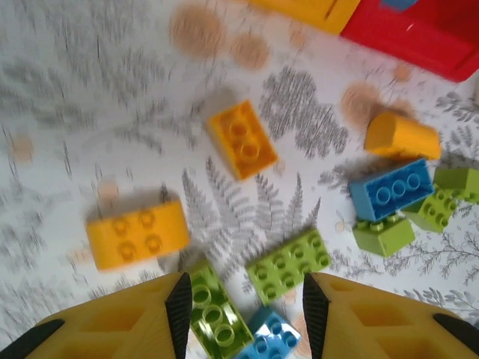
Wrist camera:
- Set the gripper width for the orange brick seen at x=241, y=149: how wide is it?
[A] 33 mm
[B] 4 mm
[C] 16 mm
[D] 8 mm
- [A] 33 mm
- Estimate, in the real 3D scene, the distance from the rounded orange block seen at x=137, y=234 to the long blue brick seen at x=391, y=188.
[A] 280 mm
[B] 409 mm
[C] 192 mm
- [C] 192 mm
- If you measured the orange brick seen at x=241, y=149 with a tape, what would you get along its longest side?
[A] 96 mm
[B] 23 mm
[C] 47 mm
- [C] 47 mm
